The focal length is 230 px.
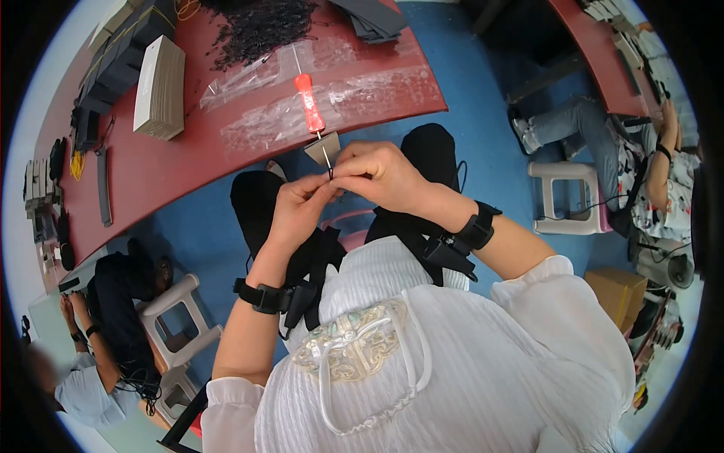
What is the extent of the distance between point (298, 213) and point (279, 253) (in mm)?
52

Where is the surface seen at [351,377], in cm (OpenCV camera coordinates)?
(-0.3, 13.4, 16.9)

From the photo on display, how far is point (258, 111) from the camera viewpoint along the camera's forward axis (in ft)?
0.65

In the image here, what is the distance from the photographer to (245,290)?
0.26m

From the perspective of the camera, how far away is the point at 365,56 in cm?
19.3

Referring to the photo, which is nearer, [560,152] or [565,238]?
[565,238]

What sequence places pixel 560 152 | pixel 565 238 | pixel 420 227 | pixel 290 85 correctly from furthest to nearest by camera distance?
pixel 560 152 > pixel 565 238 > pixel 420 227 > pixel 290 85

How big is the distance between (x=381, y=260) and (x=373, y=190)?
0.479 feet

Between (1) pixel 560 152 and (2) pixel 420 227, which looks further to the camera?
(1) pixel 560 152

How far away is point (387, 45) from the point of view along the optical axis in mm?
193

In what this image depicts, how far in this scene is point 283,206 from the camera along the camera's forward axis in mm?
268

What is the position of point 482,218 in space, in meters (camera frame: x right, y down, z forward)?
(0.144, -0.005, 0.234)

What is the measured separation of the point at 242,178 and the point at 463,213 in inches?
19.40

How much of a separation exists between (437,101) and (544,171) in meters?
1.09

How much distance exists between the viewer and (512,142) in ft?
2.95

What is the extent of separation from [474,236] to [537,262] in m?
0.10

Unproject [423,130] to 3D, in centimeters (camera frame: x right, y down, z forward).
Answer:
(16.3, -22.1, 51.0)

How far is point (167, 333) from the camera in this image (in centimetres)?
89.6

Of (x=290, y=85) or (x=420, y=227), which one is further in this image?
(x=420, y=227)

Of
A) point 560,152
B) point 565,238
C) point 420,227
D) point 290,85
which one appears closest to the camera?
point 290,85

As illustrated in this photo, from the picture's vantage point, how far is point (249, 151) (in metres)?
0.20

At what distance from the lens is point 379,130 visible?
885 millimetres

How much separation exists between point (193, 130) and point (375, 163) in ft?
0.69
